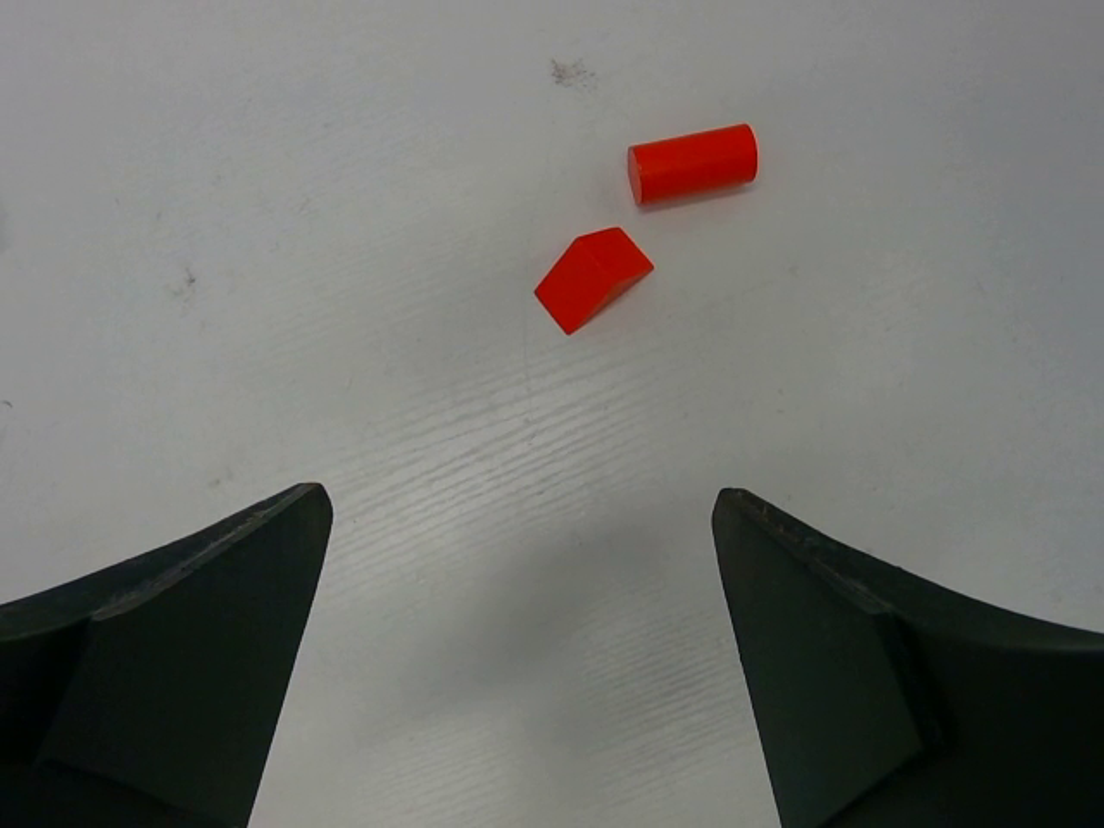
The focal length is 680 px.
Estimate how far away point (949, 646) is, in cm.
6.4
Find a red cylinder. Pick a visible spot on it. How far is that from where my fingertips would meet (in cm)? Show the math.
Where the fingertips would meet: at (520, 501), depth ≈ 14.9 cm
Red cylinder: at (692, 164), depth ≈ 27.4 cm
Forward = object depth − fingertip depth = 27.4 − 14.9 = 12.5 cm
Right of the fingertips ≈ 6.6 cm
Down from the fingertips ≈ -12.3 cm
Straight-line distance = √(forward² + right² + down²) = √(12.5² + 6.6² + (-12.3)²) = 18.7 cm
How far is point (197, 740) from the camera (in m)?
0.095
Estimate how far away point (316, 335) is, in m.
0.290
